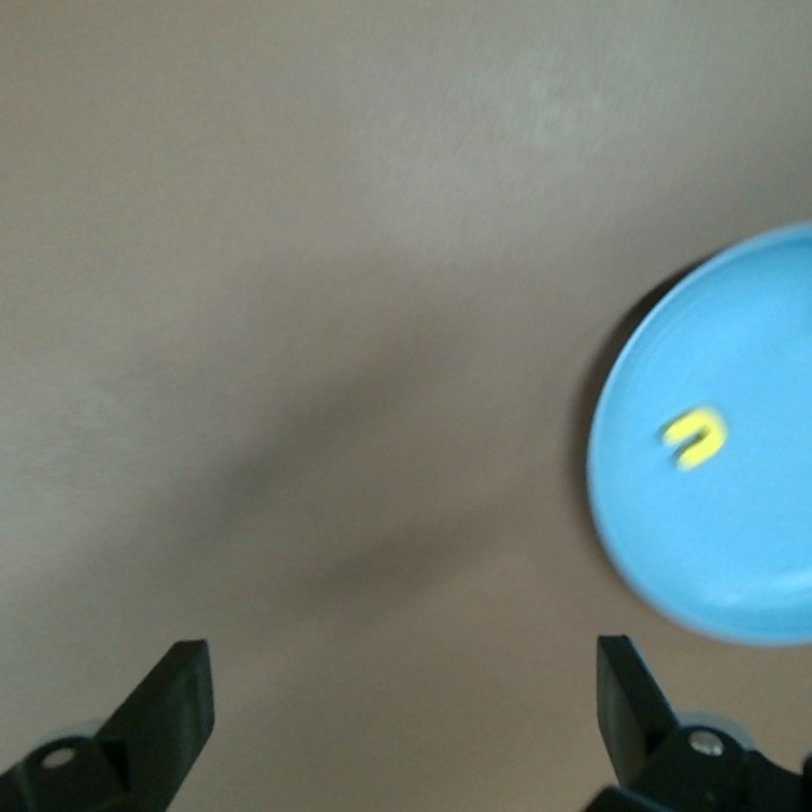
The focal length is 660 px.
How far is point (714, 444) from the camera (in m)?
0.312
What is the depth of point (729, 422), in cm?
31.4
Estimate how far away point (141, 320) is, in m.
0.298
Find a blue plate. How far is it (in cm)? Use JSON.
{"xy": [789, 447], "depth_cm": 31.8}
